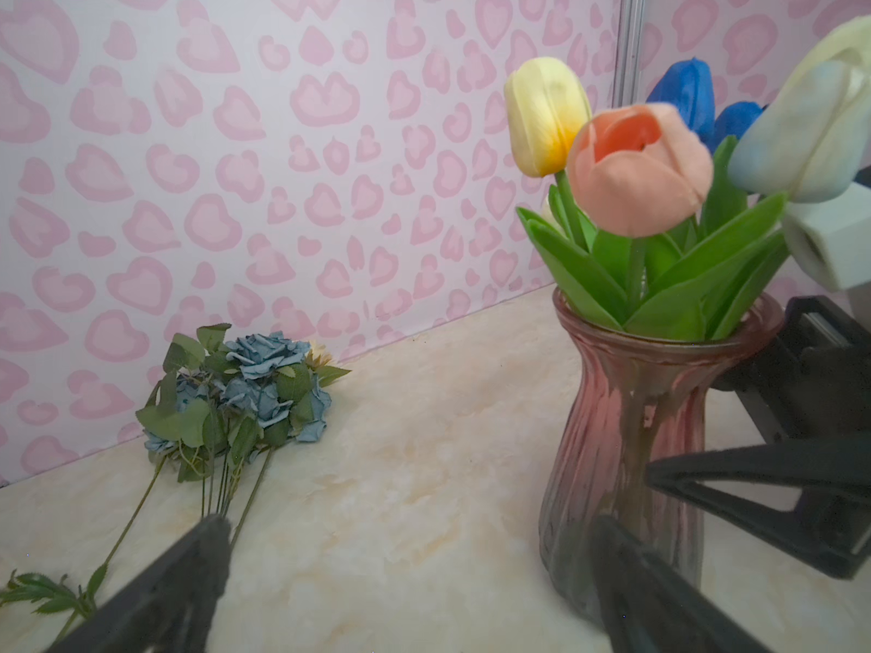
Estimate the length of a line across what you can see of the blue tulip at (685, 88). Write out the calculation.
True size ≈ 2.9 cm
Endpoints: (665, 73), (714, 110)
Size in the image = √((714 - 665)² + (110 - 73)²) = 61 px
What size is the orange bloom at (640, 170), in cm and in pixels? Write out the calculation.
True size ≈ 3.8 cm
Endpoints: (621, 108), (659, 232)
Size in the image = √((659 - 621)² + (232 - 108)²) = 130 px
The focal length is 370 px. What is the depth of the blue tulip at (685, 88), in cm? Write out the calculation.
Depth = focal length · true size / size in the image = 370 · 2.9 / 61 = 17.6 cm
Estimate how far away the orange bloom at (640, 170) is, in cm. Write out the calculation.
Depth = focal length · true size / size in the image = 370 · 3.8 / 130 = 10.8 cm
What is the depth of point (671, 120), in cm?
9.8
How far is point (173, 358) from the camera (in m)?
0.420
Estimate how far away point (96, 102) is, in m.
0.424
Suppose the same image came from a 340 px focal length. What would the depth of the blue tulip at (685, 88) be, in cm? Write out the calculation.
Depth = focal length · true size / size in the image = 340 · 2.9 / 61 = 16.2 cm
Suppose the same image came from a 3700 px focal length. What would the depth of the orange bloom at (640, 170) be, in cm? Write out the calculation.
Depth = focal length · true size / size in the image = 3700 · 3.8 / 130 = 108.2 cm
